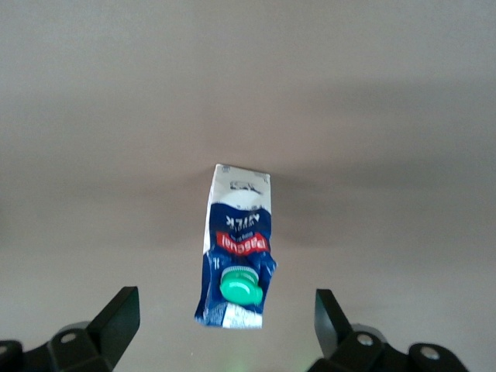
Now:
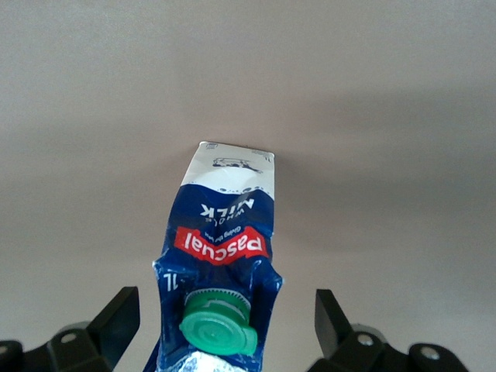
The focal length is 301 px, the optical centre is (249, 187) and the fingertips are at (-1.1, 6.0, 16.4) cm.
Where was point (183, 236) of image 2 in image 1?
[220, 238]
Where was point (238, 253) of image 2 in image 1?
[252, 249]
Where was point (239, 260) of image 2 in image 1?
[253, 253]
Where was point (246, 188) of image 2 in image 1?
[253, 206]
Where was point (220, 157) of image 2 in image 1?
[234, 180]
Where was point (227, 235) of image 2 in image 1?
[244, 237]
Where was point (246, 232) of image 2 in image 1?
[255, 236]
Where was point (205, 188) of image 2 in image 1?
[227, 206]
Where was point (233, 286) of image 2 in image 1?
[249, 266]
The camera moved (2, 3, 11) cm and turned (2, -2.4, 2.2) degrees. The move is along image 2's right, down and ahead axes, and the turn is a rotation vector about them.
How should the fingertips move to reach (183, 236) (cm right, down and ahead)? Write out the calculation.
Match in image 1: (220, 238)
Lens distortion: small
With the camera's turn undone = (220, 238) rotated by (-2, 2.4, -2.2) degrees = (235, 250)
Parallax in x = 235 - 183 = 52 px
Pixels from centre = 235 - 249 = -14 px
Depth = (focal length * move right - pixels from centre * move ahead) / parallax = (301 * 2 - (-14) * 11) / 52 = (602 - (-154)) / 52 = 756 / 52 = 14.5 cm
Right of the camera = (x - centre x) * depth / focal length = (183 - 249) * 14.5 / 301 = -3.2 cm
Down from the camera = (y - centre y) * depth / focal length = (236 - 187) * 14.5 / 301 = 2.4 cm
From the fingertips = (right, down, depth) - fingertips = (-3.2, 2.4, 14.5) - (-1.1, 6.0, 16.4) = (-2.1, -3.6, -1.9) cm
Between the fingers? no
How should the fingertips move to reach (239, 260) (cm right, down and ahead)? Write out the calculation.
Match in image 1: (253, 253)
Lens distortion: small
With the camera's turn undone = (253, 253) rotated by (-2, 2.4, -2.2) degrees = (268, 264)
Parallax in x = 268 - 239 = 29 px
Pixels from centre = 268 - 249 = 19 px
Depth = (focal length * move right - pixels from centre * move ahead) / parallax = (301 * 2 - 19 * 11) / 29 = (602 - 209) / 29 = 393 / 29 = 13.6 cm
Right of the camera = (x - centre x) * depth / focal length = (239 - 249) * 13.6 / 301 = -0.5 cm
Down from the camera = (y - centre y) * depth / focal length = (260 - 187) * 13.6 / 301 = 3.3 cm
From the fingertips = (right, down, depth) - fingertips = (-0.5, 3.3, 13.6) - (-1.1, 6.0, 16.4) = (0.6, -2.7, -2.8) cm
Between the fingers? no
